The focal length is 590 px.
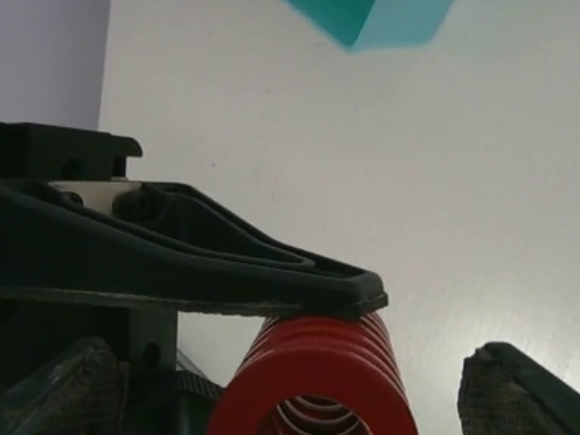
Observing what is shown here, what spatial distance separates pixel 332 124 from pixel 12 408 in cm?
36.1

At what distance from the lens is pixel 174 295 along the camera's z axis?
0.356ft

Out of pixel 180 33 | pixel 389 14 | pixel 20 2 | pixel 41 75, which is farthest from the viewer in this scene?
pixel 41 75

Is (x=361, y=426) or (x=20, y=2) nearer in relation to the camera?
(x=361, y=426)

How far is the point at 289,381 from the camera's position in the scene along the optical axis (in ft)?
0.281

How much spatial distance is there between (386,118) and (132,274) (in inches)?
11.60

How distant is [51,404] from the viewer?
71mm

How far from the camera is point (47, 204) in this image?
0.376 ft

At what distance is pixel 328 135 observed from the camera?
16.40 inches

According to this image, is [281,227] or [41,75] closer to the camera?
[281,227]

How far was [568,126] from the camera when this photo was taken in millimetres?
299

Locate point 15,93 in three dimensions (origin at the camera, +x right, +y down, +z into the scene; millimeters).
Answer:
(-312, -141, 649)

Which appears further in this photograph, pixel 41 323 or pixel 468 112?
pixel 468 112

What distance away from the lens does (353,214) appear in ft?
1.335

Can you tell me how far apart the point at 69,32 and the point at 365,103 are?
43.1 centimetres

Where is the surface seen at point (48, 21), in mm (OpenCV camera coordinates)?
(-274, -222, 641)

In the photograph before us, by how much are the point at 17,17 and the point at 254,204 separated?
0.370 metres

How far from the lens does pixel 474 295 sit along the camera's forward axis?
0.348 meters

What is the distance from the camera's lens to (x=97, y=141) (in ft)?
0.520

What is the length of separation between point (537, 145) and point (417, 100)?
0.080m

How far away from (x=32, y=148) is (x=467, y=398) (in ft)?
0.355

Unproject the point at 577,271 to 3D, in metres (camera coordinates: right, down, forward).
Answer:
(0.148, 0.027, 0.305)

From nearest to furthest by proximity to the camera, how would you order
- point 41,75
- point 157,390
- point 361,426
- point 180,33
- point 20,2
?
point 361,426 → point 157,390 → point 180,33 → point 20,2 → point 41,75
